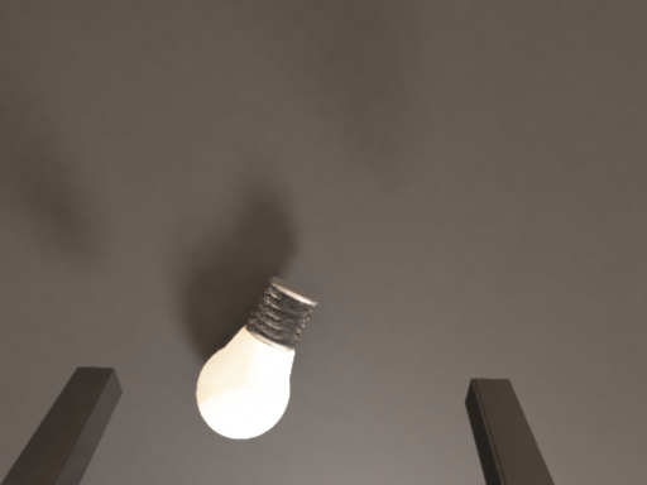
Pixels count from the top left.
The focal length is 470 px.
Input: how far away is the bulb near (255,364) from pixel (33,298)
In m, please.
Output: ~0.072 m
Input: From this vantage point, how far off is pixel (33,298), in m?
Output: ~0.144 m
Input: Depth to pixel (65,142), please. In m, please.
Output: ~0.139 m
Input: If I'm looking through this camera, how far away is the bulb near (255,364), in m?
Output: ~0.136 m
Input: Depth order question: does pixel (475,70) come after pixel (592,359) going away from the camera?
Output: no
